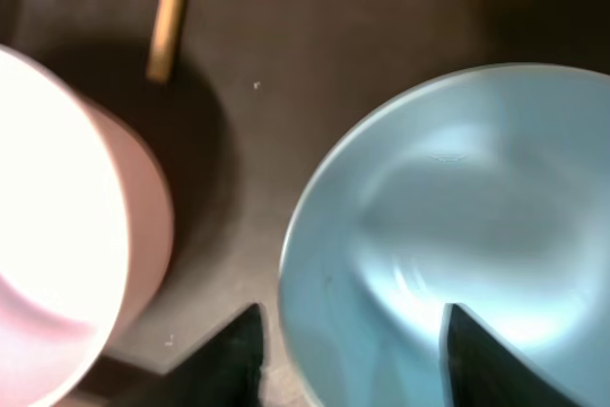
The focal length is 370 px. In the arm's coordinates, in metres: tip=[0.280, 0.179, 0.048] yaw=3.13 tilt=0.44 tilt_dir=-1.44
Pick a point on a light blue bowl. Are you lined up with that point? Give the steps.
Light blue bowl: at (510, 198)
Where the gripper would land: (358, 290)
Error right in the image ≈ 0.059 m
Error up in the image ≈ 0.037 m
Image right, in the arm's axes = (cos(yaw), sin(yaw)) = (cos(3.13), sin(3.13)) = (-1.000, 0.012)
Image up, in the arm's axes = (-sin(yaw), cos(yaw)) = (-0.012, -1.000)
Move = error right × image right + error up × image up = 0.059 × (-1.000, 0.012) + 0.037 × (-0.012, -1.000) = (-0.059, -0.036) m
Goal = tip + move = (0.280, 0.179) + (-0.059, -0.036) = (0.221, 0.143) m
Length of the move = √((-0.059)² + (-0.036)²) = 0.069 m
Lined up (within 0.02 m)? 0.069 ≥ 0.02, so no
